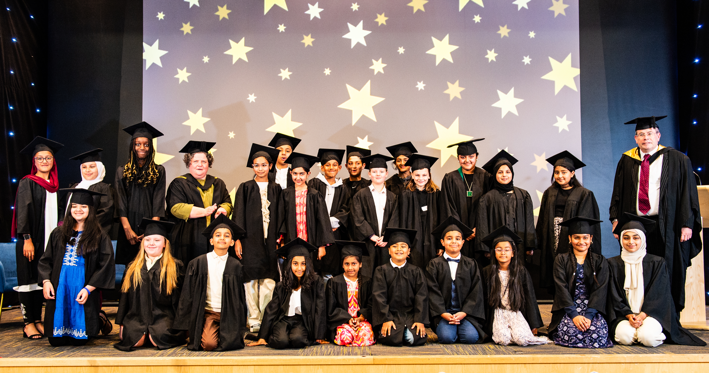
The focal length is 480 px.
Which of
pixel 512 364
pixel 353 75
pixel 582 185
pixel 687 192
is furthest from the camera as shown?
pixel 353 75

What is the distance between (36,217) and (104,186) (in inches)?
25.3

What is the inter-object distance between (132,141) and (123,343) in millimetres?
2000

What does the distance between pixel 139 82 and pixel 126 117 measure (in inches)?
19.4

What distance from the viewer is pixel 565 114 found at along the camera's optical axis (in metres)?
6.24

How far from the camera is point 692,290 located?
15.1ft

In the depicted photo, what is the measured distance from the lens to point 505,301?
4.12m

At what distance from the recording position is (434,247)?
4.77m

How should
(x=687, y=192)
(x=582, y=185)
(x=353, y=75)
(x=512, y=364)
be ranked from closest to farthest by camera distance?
1. (x=512, y=364)
2. (x=687, y=192)
3. (x=582, y=185)
4. (x=353, y=75)

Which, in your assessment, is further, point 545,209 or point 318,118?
point 318,118

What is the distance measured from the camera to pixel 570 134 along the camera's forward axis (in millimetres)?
6211

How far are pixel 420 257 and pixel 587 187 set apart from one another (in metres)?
2.98

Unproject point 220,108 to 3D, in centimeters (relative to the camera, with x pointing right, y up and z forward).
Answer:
(-173, 101, 618)

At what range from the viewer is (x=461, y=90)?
6320 mm

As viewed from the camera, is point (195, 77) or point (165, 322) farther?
point (195, 77)

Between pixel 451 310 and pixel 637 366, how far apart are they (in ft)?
4.64

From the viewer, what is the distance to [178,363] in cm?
331

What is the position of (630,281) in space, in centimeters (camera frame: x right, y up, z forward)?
(237, -82, 411)

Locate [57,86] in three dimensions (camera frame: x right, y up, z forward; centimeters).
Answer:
(-389, 132, 625)

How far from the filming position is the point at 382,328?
3949 millimetres

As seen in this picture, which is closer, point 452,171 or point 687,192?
point 687,192

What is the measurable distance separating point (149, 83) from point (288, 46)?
1851 millimetres

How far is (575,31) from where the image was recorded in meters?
6.31
